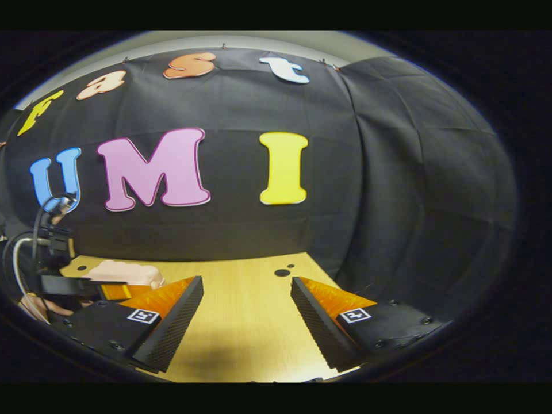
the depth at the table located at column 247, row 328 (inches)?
It's about 12.1 inches away.
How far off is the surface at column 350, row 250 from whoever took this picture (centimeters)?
I'd estimate 75.6 centimeters.
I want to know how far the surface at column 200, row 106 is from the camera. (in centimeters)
The camera is 39.0 centimeters from the surface at column 200, row 106.
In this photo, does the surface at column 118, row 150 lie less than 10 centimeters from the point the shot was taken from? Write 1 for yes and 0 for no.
0
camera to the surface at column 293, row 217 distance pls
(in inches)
24.1 inches from the camera.
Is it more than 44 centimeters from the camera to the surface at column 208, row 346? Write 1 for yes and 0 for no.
0
